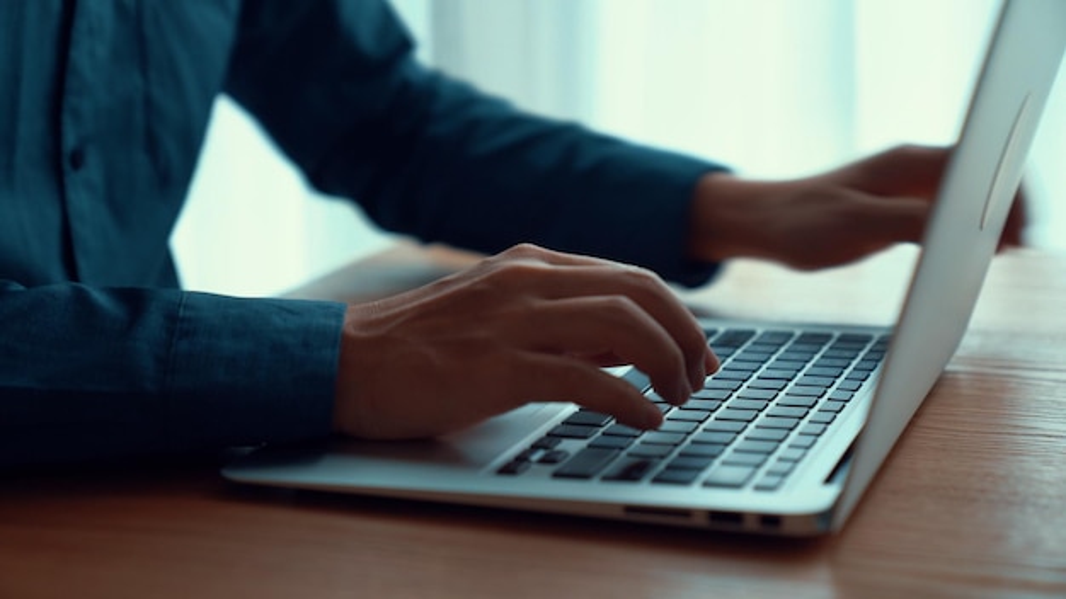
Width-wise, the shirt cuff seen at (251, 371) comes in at 7.6 cm.
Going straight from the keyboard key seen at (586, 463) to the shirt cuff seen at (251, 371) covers 14.9 cm.
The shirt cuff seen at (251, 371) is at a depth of 89.0 cm.
